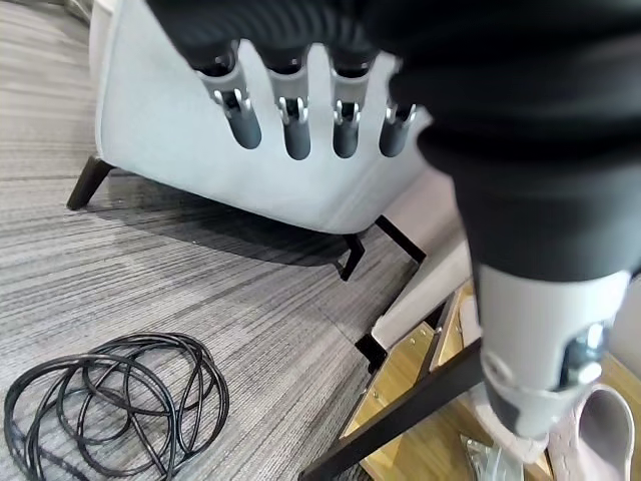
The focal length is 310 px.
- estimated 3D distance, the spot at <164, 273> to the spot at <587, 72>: 625 millimetres
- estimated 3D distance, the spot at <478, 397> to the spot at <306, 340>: 394 millimetres
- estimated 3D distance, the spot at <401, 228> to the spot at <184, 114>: 974 millimetres
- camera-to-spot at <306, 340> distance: 638 millimetres
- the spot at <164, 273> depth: 569 millimetres
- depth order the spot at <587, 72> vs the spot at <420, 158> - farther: The spot at <420, 158>
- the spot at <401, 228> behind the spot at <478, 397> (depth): 978 millimetres
